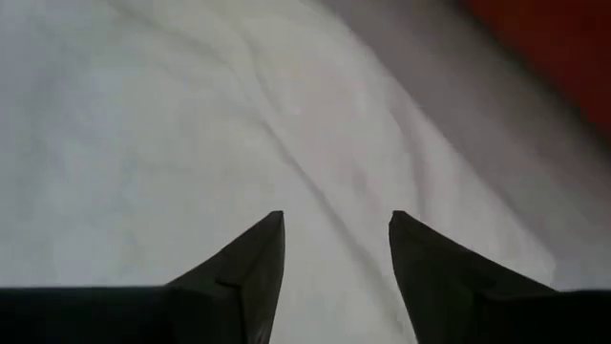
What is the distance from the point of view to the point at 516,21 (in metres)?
0.264

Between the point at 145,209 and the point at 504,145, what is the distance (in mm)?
309

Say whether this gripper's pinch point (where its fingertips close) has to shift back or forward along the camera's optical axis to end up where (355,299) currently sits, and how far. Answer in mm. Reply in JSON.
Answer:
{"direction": "forward", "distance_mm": 122}

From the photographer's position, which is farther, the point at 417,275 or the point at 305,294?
the point at 305,294

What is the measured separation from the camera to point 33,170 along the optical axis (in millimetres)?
264

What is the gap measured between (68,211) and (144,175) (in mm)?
68

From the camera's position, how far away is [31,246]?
0.248 metres

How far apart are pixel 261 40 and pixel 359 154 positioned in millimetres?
149

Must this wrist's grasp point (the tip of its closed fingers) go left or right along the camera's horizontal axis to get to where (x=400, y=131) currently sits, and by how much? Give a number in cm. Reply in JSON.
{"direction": "right", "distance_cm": 7.2}

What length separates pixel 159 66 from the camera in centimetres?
29.4

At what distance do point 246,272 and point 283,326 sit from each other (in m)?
0.190

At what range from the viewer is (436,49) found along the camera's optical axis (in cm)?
29.6

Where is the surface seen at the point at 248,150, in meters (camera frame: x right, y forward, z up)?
(-0.050, 0.269, 0.020)

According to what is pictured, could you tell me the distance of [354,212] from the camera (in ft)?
0.822

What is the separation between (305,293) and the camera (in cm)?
23.4

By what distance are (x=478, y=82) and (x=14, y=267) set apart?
0.423 m

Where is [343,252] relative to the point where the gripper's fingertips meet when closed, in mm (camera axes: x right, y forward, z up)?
(18, 133, -43)

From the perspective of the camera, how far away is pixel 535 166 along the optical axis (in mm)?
260

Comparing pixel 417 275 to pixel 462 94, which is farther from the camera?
pixel 462 94

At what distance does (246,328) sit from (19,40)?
39.5 centimetres

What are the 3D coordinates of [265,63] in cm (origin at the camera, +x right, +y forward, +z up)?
(-3.8, 29.4, 10.4)

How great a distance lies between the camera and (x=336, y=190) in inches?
10.09

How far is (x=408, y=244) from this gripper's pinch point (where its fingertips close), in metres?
0.028

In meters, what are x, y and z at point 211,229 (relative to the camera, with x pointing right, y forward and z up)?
(-0.076, 0.250, -0.045)
